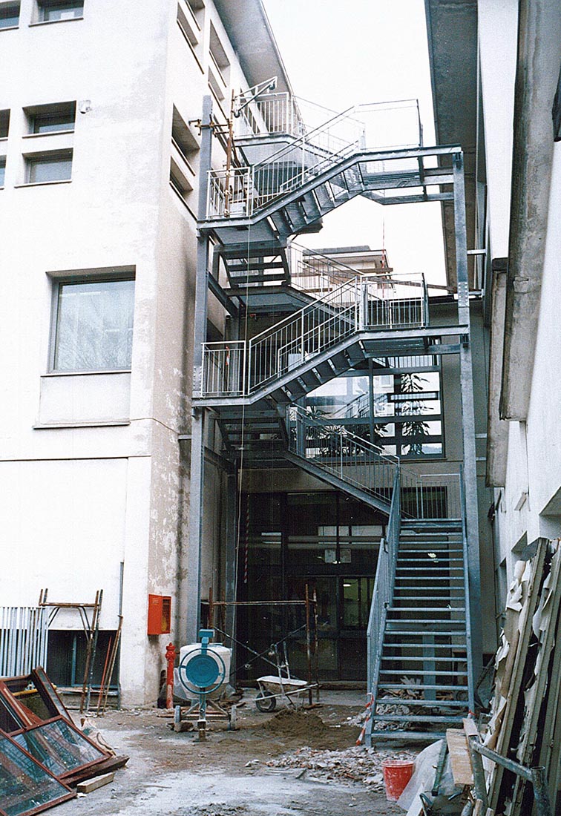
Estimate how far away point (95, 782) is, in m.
7.809
